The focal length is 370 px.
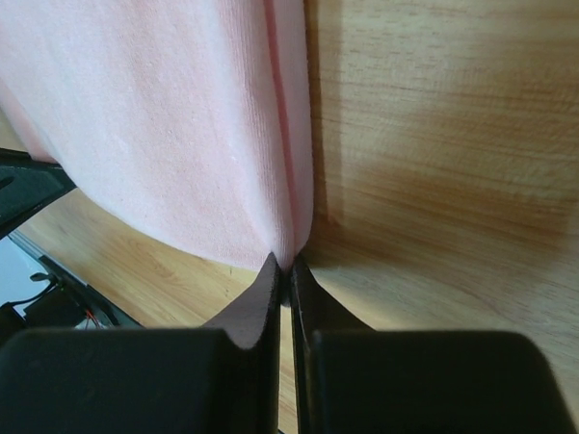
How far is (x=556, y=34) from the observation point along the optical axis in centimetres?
6.1

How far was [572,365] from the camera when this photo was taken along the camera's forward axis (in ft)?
0.320

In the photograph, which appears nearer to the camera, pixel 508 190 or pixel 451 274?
pixel 508 190

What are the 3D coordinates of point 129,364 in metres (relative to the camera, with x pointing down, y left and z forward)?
(0.013, 0.014, 0.032)

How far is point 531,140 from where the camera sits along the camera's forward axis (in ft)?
0.239

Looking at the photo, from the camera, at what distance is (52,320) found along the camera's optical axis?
50.1cm

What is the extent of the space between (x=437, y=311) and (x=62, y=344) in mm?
109

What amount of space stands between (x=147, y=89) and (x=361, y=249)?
0.095 m

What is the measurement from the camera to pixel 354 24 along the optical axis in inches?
3.19

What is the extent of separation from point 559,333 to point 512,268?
22 mm

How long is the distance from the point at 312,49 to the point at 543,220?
0.066 meters

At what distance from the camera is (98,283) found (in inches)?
17.38

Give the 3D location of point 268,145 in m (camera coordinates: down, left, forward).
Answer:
(-0.020, 0.006, 0.106)

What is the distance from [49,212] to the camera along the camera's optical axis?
1.263 ft

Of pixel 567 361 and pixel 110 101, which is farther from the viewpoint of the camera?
pixel 110 101

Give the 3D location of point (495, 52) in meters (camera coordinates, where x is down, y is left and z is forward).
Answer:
(-0.031, -0.038, 0.068)

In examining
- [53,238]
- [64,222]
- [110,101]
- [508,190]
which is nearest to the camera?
[508,190]

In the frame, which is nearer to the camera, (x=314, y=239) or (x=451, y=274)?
(x=451, y=274)

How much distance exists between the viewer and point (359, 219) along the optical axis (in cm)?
11.4

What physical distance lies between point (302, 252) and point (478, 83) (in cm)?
8.7

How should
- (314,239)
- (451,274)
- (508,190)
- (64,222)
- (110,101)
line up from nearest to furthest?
(508,190) < (451,274) < (314,239) < (110,101) < (64,222)

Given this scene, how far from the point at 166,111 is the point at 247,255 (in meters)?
0.064

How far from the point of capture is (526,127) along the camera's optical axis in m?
0.072
